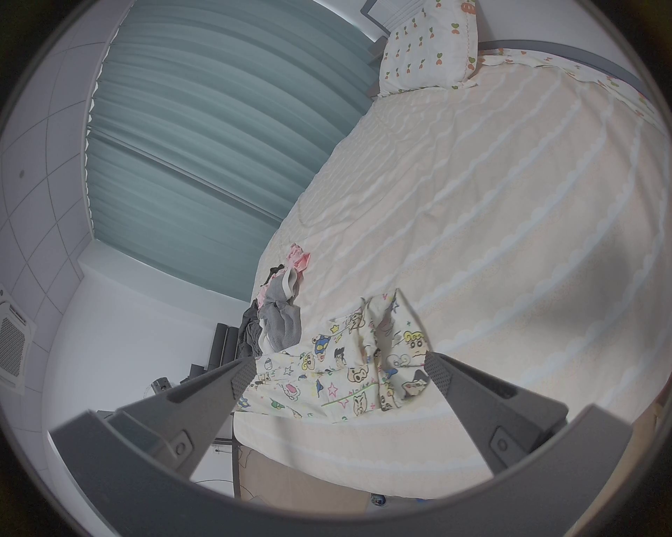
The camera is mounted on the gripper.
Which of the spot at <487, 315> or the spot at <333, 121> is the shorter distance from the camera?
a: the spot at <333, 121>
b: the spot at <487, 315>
b: the spot at <487, 315>
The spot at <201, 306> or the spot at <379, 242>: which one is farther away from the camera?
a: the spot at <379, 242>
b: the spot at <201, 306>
b: the spot at <201, 306>
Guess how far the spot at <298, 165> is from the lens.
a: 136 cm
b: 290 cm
a: 136 cm
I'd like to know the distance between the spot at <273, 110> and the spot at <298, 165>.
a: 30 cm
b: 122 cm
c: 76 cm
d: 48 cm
d: 48 cm
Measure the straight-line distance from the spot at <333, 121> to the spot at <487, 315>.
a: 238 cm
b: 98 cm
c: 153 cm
c: 153 cm
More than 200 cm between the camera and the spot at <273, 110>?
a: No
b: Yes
a: No
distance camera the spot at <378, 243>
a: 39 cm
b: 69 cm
a: 39 cm
